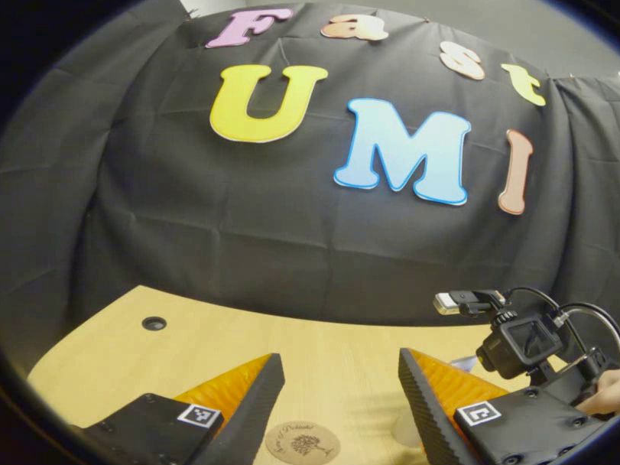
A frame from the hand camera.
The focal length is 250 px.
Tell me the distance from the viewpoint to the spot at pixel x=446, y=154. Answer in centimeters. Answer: 66.7 centimeters
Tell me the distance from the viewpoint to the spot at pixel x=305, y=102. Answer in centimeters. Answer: 69.2 centimeters
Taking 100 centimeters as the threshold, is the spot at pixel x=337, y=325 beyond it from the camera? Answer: No
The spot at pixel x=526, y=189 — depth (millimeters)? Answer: 648 millimeters
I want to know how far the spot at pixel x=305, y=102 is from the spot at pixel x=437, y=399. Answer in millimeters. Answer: 839 millimeters
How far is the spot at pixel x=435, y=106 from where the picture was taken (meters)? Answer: 0.662 meters
